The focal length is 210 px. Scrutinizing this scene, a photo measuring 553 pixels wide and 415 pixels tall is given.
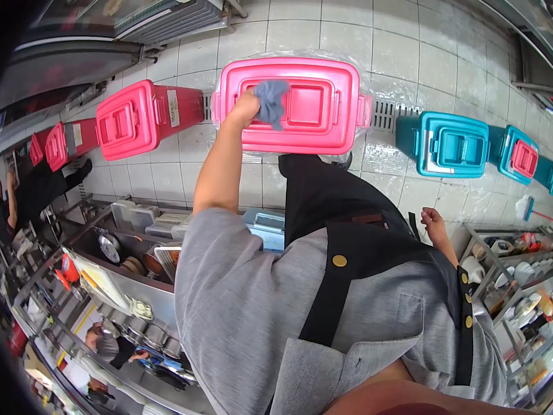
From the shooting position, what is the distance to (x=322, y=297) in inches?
7.17

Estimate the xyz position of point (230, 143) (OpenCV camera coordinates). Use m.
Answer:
(-0.095, -0.128, 0.407)

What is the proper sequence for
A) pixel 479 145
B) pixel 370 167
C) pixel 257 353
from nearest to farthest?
pixel 257 353
pixel 479 145
pixel 370 167

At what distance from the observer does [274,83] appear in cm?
44.0

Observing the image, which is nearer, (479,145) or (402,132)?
(479,145)

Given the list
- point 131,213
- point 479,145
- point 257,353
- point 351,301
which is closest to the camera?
point 257,353

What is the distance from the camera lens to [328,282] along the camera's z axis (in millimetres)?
195

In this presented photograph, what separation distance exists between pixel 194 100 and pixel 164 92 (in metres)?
0.409

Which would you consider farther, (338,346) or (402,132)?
(402,132)

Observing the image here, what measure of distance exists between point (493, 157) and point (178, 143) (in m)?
1.906

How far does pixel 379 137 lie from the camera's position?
1.090m

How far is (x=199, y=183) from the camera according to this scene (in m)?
0.375

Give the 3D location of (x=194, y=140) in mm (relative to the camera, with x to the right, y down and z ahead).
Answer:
(-548, -434, 1275)

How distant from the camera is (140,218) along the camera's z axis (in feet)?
4.182

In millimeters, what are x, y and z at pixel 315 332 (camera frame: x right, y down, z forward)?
(30, 106, 155)

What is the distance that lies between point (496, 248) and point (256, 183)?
180.9 centimetres

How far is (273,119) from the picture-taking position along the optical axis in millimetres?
502

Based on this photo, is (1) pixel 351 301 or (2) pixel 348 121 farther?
(2) pixel 348 121

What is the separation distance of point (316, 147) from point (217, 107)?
1.205 ft

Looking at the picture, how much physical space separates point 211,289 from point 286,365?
9.7 cm

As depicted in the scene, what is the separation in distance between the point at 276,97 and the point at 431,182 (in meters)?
1.201

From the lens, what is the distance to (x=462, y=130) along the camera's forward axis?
0.572m

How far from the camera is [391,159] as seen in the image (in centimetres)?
113.3
